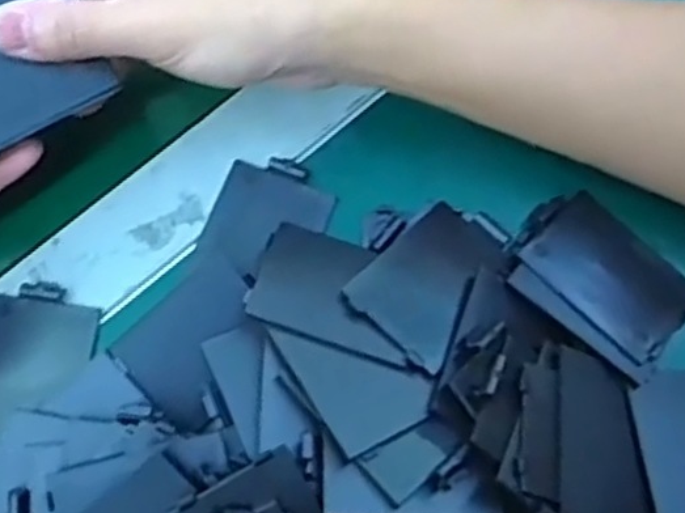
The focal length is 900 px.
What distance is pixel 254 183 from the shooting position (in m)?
0.360

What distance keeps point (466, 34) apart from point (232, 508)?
0.177m

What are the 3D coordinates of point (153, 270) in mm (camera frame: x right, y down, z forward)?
(-74, 5, 354)

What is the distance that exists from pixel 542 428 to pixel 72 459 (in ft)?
0.529

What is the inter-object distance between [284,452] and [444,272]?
91 mm

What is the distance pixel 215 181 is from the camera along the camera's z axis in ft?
1.193

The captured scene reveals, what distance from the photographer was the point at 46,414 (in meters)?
0.325

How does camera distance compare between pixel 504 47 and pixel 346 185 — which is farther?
pixel 346 185

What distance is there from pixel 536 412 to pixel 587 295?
0.180 feet

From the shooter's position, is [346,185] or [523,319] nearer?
[523,319]

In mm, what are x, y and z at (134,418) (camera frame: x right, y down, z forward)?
(-72, 56, 316)

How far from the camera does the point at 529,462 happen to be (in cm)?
29.9

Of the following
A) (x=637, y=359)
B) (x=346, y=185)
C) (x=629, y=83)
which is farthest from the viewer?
(x=346, y=185)

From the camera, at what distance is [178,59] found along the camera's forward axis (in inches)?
12.16

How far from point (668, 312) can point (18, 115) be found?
0.253m

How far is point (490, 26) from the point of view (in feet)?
0.990

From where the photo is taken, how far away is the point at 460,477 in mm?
306

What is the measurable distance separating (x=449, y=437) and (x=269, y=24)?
153 mm

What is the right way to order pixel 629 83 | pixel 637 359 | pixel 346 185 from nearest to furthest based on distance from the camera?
pixel 629 83, pixel 637 359, pixel 346 185

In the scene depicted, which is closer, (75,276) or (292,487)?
(292,487)

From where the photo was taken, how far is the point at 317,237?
35.1cm

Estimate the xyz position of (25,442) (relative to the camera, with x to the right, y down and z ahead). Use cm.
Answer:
(-11.1, 6.5, 31.9)

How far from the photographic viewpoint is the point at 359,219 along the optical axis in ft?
1.170
